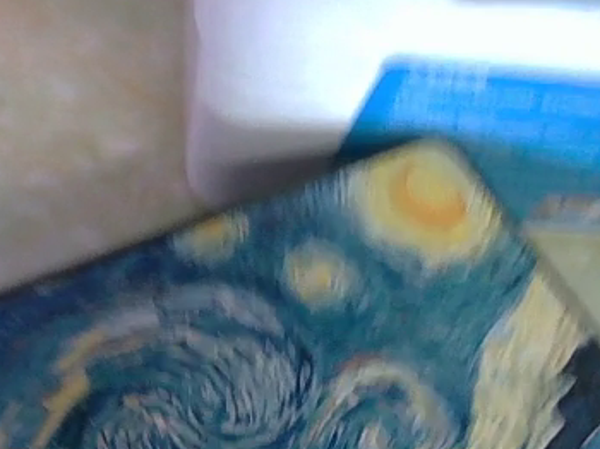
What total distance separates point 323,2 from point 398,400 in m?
0.11

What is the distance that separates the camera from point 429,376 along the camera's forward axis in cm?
19.0

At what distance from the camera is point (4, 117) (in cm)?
29.2

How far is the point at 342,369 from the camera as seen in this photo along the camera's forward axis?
0.18 metres

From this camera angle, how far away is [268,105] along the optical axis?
0.714 feet

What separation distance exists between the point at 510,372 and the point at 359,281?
4.9cm

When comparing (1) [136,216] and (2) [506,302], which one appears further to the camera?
(1) [136,216]

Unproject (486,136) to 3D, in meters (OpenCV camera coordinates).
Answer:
(0.065, -0.031, 0.245)

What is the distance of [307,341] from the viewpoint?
0.609ft

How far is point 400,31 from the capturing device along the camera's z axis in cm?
18.6

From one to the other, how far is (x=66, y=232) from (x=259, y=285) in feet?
0.40

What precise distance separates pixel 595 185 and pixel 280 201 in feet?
0.49

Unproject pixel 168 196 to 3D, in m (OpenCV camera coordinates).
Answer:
(-0.058, -0.013, 0.295)

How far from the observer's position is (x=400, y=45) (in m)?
0.19

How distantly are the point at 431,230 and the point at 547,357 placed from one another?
50 millimetres

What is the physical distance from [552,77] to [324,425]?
0.414 ft

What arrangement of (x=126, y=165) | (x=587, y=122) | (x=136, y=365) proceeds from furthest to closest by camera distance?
1. (x=126, y=165)
2. (x=587, y=122)
3. (x=136, y=365)

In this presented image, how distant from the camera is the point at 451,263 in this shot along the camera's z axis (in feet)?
0.69

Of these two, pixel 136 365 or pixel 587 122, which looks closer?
pixel 136 365

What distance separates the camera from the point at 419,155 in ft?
0.76

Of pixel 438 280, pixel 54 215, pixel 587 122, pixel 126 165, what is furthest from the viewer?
pixel 126 165

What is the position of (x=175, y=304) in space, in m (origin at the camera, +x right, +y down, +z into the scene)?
(-0.034, 0.022, 0.181)
